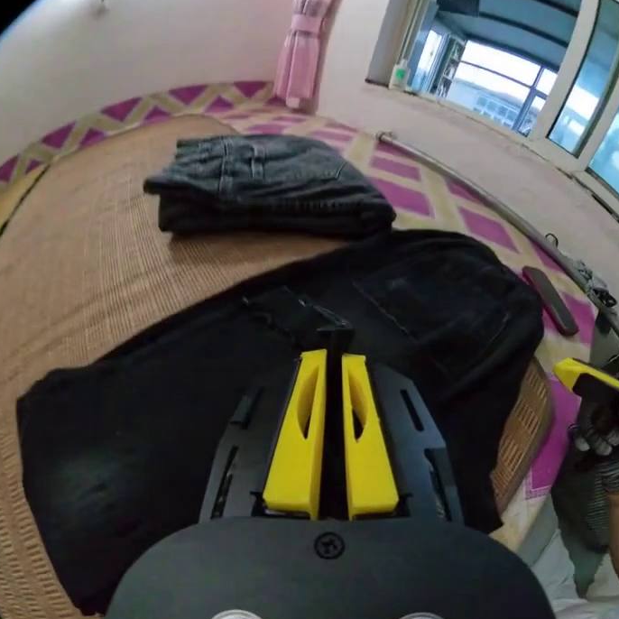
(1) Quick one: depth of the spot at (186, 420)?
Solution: 0.192 m.
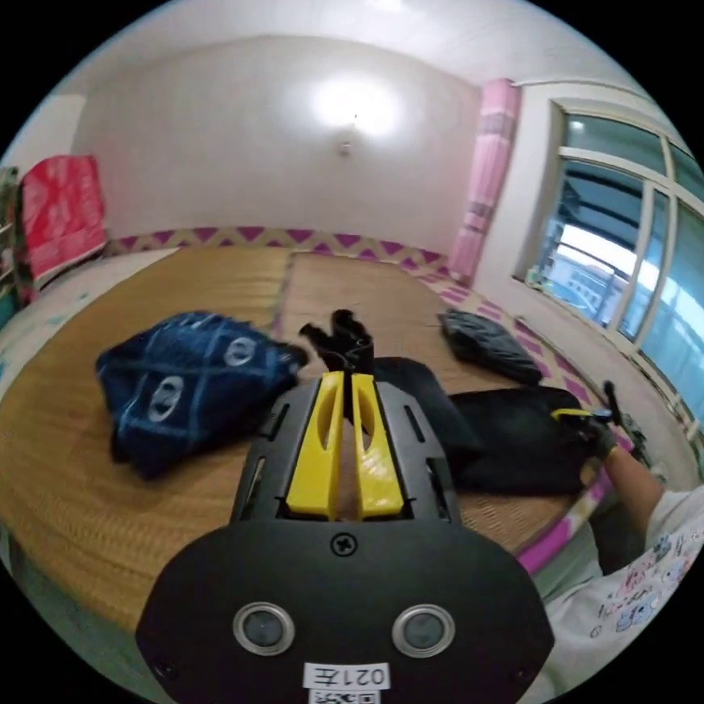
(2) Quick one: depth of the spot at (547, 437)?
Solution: 0.410 m.
